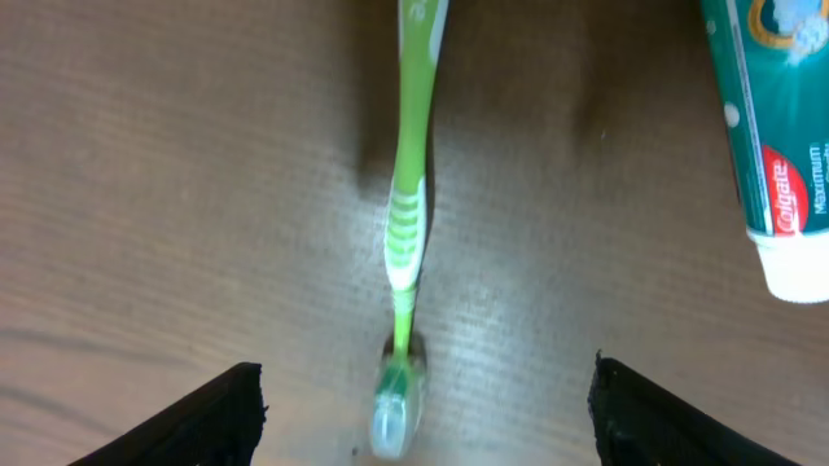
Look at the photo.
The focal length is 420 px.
Query: Should the gripper head left in the camera's view if it wants to get sideways closer to the toothpaste tube?
Result: No
Query: In a vertically flipped version of this photo, is the toothpaste tube on the right or left?
Result: Right
